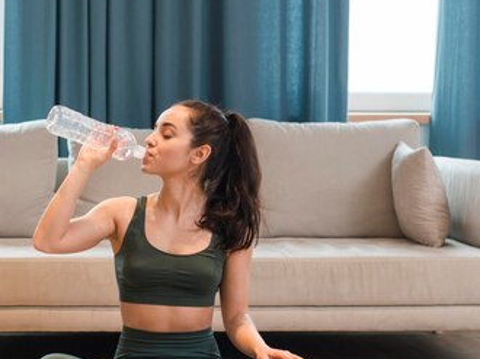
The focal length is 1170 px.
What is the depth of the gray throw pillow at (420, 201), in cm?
393.2
